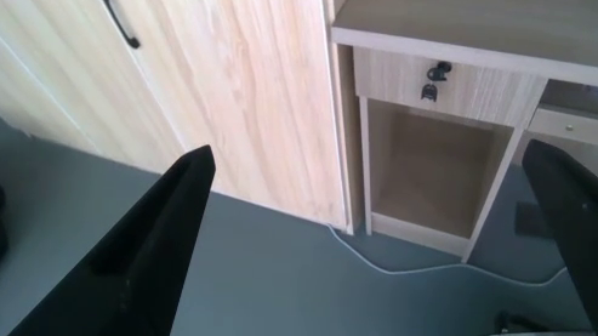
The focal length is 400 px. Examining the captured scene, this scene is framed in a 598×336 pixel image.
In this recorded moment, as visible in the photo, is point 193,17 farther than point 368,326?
No

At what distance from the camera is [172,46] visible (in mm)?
778

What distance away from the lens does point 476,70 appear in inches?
22.69

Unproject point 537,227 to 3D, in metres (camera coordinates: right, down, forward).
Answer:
(0.681, 0.170, 1.077)

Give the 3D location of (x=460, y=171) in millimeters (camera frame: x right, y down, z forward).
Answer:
(452, 11, 1079)

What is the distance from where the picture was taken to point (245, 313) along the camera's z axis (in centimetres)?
105.7

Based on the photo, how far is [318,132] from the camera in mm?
807

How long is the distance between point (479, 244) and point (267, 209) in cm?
63.6

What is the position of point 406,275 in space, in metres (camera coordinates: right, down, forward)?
(0.294, 0.295, 1.055)

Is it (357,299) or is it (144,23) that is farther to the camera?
(357,299)

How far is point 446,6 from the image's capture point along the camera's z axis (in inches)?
23.70

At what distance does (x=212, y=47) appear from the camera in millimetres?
738

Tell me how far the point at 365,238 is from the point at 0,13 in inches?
40.85

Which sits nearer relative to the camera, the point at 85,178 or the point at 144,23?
the point at 144,23

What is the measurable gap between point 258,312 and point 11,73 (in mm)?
931

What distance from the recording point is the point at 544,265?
1.022 m

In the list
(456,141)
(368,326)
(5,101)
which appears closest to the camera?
(368,326)

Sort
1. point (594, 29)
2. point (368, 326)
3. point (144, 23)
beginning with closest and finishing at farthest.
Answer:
point (594, 29), point (144, 23), point (368, 326)

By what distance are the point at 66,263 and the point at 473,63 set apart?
123.5cm

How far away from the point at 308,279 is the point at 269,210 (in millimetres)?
263

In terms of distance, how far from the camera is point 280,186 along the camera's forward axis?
3.353 feet

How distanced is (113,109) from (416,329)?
3.131ft

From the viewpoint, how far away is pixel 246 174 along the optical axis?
1036 mm
